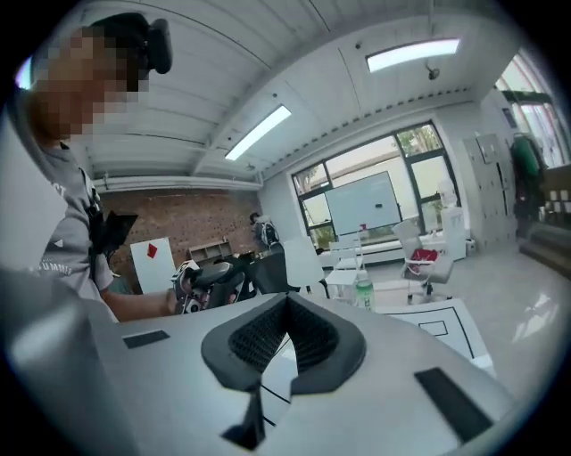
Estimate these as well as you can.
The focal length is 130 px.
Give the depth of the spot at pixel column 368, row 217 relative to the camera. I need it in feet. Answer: 6.8 feet
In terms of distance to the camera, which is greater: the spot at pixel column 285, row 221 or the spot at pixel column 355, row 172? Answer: The spot at pixel column 285, row 221
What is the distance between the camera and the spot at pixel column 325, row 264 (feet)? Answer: 9.7 feet
